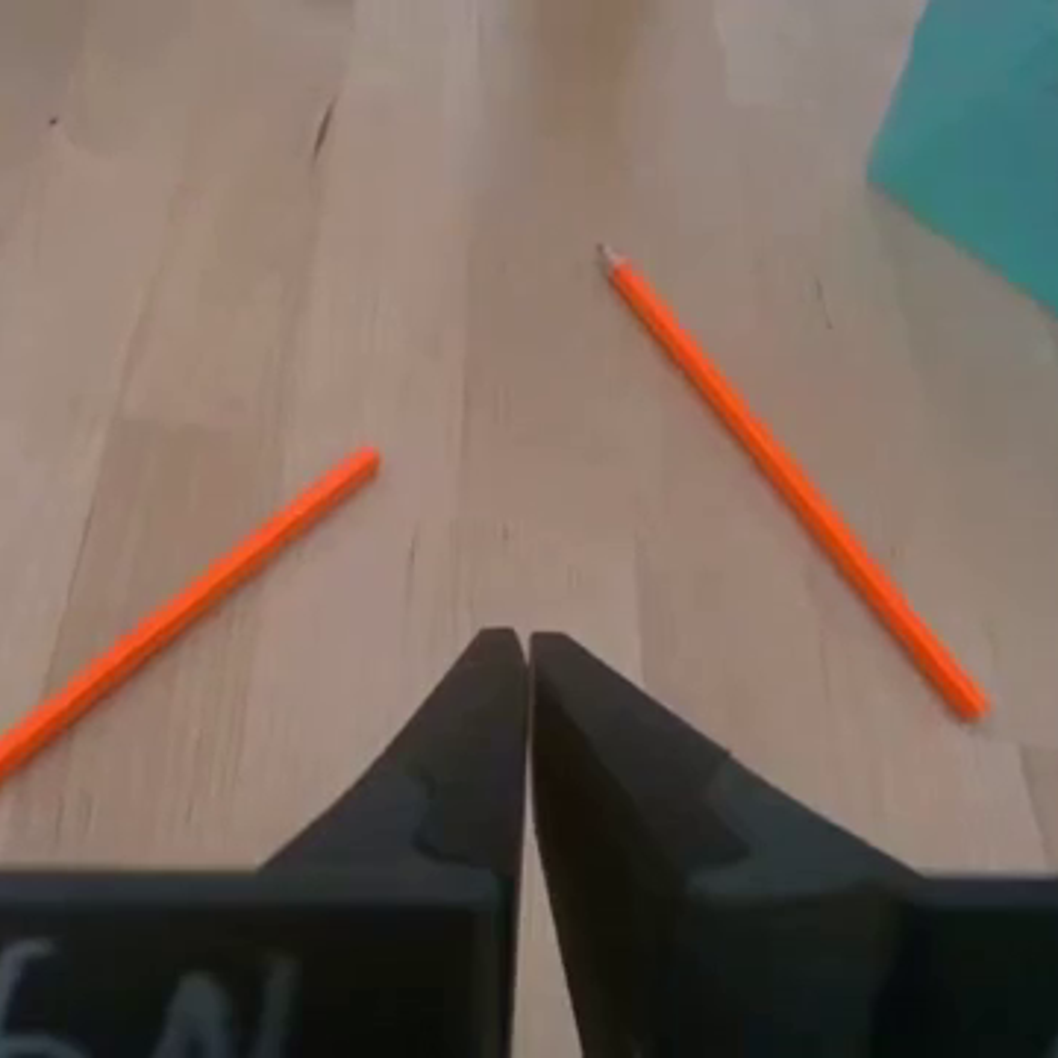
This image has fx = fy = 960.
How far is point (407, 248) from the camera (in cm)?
30.0
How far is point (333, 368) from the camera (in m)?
0.274
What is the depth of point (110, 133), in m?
0.317
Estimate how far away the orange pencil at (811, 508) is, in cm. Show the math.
Real size ≈ 17.2 cm
Edges: (601, 247), (979, 716)
Size in the image = sqrt((979 - 601)^2 + (716 - 247)^2) = 602 px
Distance = focal length * real size / size in the image = 960 * 17.2 / 602 = 27.4 cm
